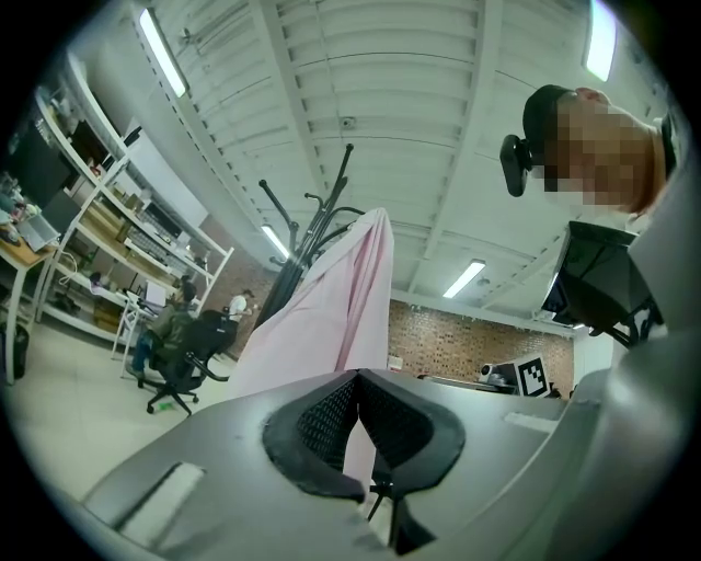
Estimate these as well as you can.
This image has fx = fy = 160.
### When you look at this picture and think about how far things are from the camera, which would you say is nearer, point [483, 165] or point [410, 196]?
Point [483, 165]

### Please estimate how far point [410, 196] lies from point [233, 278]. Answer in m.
Approximately 4.63 meters

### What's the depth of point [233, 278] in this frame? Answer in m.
Approximately 3.95 meters

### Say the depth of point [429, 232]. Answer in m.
Approximately 2.08 meters

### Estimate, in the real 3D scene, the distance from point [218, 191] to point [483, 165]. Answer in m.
Approximately 3.63 meters

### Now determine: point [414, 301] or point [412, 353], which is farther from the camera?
Point [414, 301]

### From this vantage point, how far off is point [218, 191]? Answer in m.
Approximately 2.09 meters

